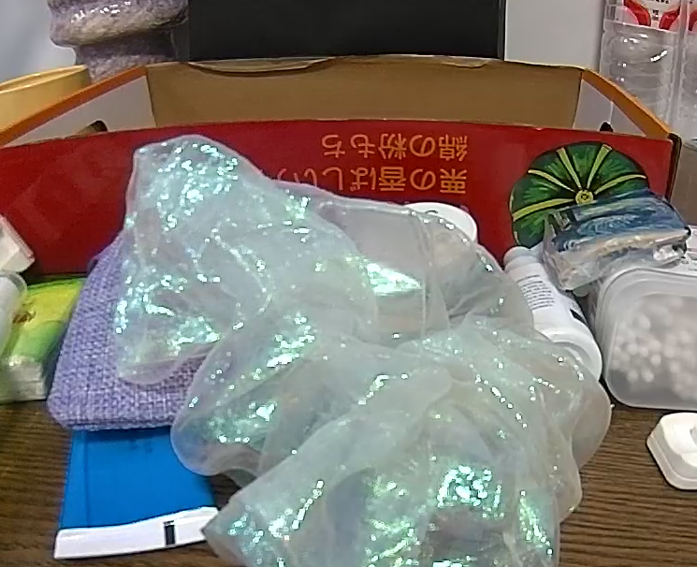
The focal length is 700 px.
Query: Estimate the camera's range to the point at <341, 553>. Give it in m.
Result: 0.120 metres.
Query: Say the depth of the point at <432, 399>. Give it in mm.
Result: 143 millimetres.
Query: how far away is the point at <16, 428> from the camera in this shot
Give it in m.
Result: 0.217 metres.
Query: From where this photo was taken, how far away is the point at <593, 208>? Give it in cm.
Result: 25.1 centimetres.
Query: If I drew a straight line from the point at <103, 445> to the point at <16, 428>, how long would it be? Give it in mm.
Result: 52 millimetres.
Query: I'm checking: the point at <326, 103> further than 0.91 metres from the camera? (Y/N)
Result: N.
